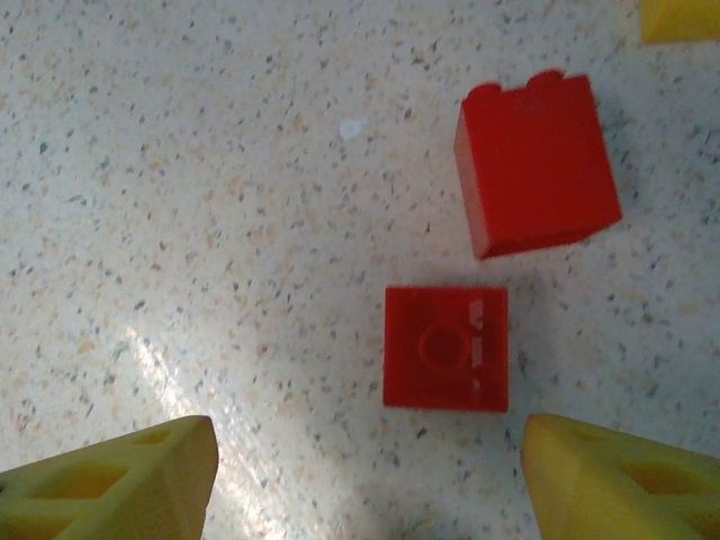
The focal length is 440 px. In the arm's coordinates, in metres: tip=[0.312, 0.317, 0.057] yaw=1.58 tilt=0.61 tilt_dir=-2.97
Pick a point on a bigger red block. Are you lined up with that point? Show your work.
Bigger red block: pixel (537, 163)
Going straight down, the gripper lands at: (384, 405)
Gap right in the picture ≈ 0.042 m
Gap up in the picture ≈ 0.064 m
Picture right, in the arm's axes = (cos(yaw), sin(yaw)) = (cos(1.58), sin(1.58)) = (-0.009, 1.000)
Picture up, in the arm's axes = (-sin(yaw), cos(yaw)) = (-1.000, -0.009)
Move = gap right × picture right + gap up × picture up = 0.042 × (-0.009, 1.000) + 0.064 × (-1.000, -0.009) = (-0.064, 0.041) m
Goal = tip + move = (0.312, 0.317) + (-0.064, 0.041) = (0.248, 0.358) m
Length of the move = √((-0.064)² + 0.041²) = 0.076 m
Lined up (within 0.02 m)? 0.076 ≥ 0.02, so no
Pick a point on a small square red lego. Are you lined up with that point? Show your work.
Small square red lego: pixel (446, 347)
Going straight down, the gripper lands at: (384, 405)
Gap right in the picture ≈ 0.018 m
Gap up in the picture ≈ 0.019 m
Picture right, in the arm's axes = (cos(yaw), sin(yaw)) = (cos(1.58), sin(1.58)) = (-0.009, 1.000)
Picture up, in the arm's axes = (-sin(yaw), cos(yaw)) = (-1.000, -0.009)
Move = gap right × picture right + gap up × picture up = 0.018 × (-0.009, 1.000) + 0.019 × (-1.000, -0.009) = (-0.019, 0.018) m
Goal = tip + move = (0.312, 0.317) + (-0.019, 0.018) = (0.293, 0.335) m
Length of the move = √((-0.019)² + 0.018²) = 0.026 m
Lined up (within 0.02 m)? 0.026 ≥ 0.02, so no
